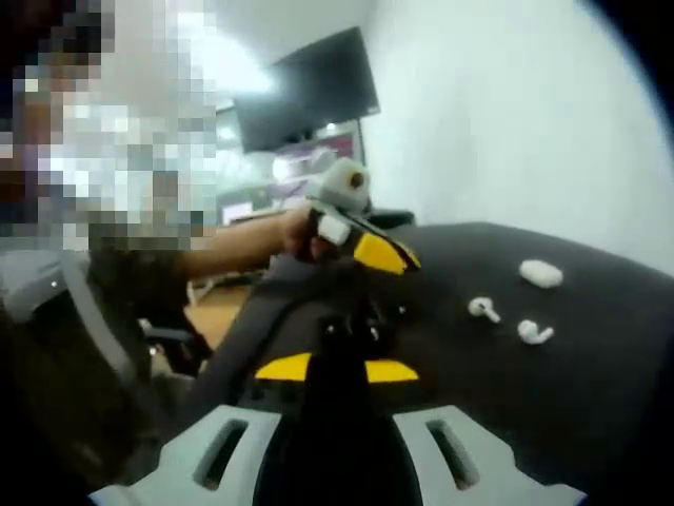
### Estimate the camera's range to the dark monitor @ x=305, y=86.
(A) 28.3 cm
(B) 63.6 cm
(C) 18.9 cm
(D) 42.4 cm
B

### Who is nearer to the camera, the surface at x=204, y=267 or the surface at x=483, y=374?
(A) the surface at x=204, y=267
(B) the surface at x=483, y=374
B

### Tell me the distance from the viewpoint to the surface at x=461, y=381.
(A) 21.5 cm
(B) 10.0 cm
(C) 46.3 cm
B

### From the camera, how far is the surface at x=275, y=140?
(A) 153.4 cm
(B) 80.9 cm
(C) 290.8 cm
B

